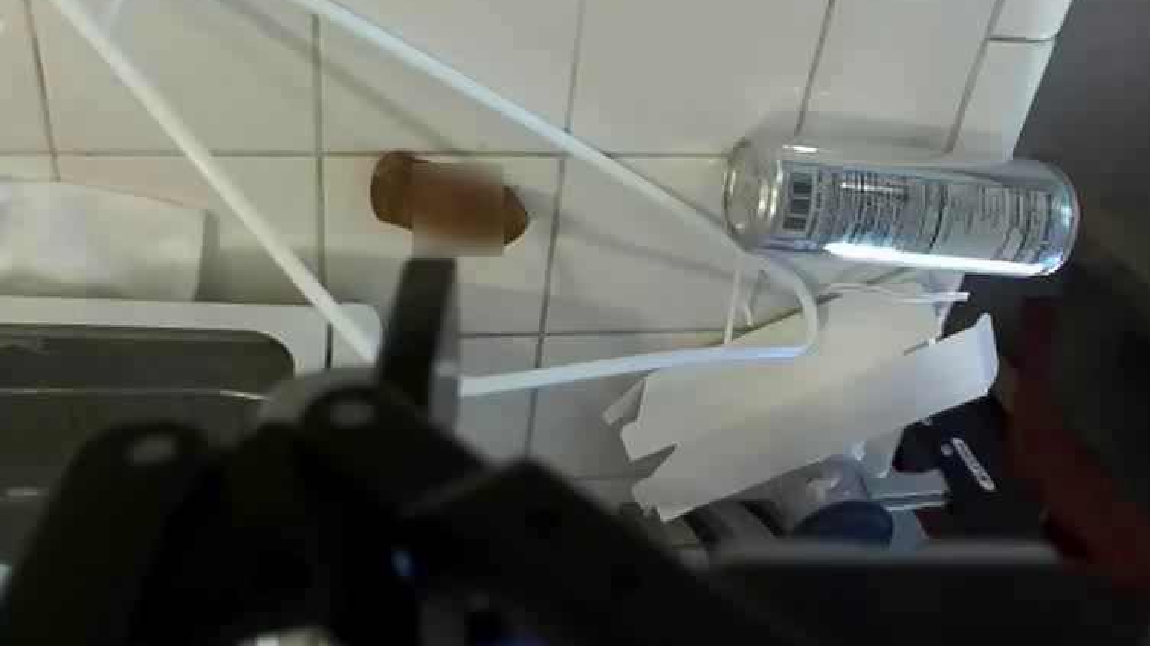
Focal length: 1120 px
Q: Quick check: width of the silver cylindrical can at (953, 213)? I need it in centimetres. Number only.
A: 5.0
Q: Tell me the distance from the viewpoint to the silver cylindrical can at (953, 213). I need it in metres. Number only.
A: 0.522
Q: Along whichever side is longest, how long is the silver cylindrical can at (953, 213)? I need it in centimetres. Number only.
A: 17.1
